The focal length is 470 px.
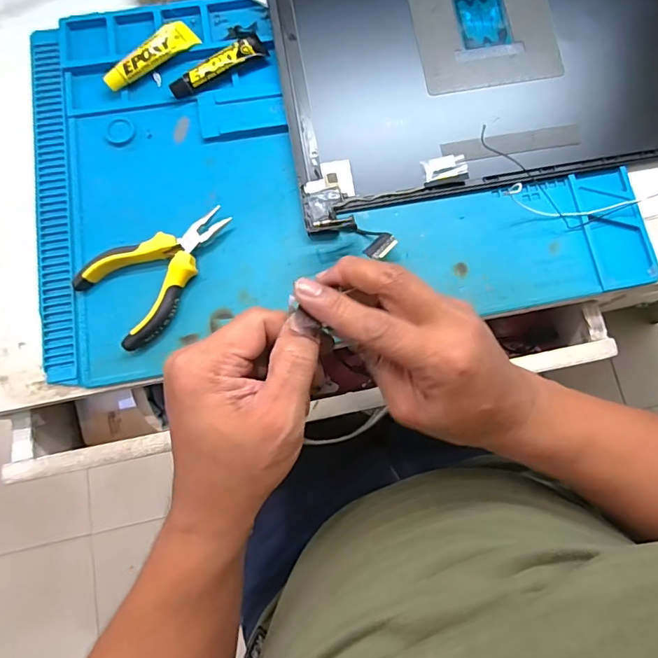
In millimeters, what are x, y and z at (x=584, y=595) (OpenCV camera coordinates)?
(133, 137, 240)

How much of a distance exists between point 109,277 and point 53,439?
151 millimetres

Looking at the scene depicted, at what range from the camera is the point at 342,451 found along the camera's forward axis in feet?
1.708

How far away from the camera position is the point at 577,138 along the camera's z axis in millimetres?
363

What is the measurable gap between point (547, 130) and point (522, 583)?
33.5 cm

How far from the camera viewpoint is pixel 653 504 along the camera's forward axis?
0.306m

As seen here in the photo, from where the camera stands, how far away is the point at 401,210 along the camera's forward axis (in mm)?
370

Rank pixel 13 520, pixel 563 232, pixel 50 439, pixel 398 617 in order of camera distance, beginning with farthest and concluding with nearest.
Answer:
pixel 13 520
pixel 50 439
pixel 563 232
pixel 398 617

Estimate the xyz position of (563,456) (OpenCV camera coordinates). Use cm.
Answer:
(15.3, 8.1, 29.5)

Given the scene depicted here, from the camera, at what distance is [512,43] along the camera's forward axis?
37.5cm

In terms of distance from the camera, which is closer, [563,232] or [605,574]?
[605,574]

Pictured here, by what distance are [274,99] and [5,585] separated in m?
1.370

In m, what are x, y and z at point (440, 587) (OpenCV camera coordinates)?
(0.066, 0.148, 0.276)

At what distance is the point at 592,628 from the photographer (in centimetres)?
22.4

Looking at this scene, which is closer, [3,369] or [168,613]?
[168,613]

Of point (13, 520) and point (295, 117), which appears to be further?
point (13, 520)

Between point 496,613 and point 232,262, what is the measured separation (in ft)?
0.954

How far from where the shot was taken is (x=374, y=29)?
385 millimetres

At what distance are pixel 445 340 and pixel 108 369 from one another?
25.8 cm

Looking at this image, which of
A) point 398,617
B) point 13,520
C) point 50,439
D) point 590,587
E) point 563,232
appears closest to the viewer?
point 590,587

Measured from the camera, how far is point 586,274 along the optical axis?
0.351 meters

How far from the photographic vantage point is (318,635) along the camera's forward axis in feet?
0.963

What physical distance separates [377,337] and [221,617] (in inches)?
7.67
